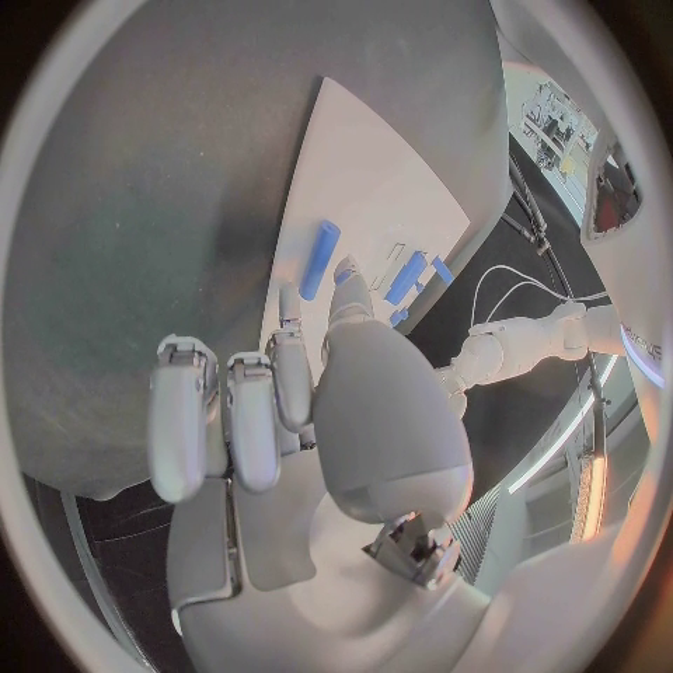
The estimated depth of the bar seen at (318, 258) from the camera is twelve centimetres.
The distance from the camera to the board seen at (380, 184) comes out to twelve centimetres.
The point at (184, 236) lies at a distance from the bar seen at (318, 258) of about eight centimetres.
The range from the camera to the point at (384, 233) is seventeen centimetres.
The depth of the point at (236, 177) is seven centimetres.
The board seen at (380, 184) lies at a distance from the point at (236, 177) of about ten centimetres.
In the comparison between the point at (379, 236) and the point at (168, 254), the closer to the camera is the point at (168, 254).
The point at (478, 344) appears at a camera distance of thirty-five centimetres.
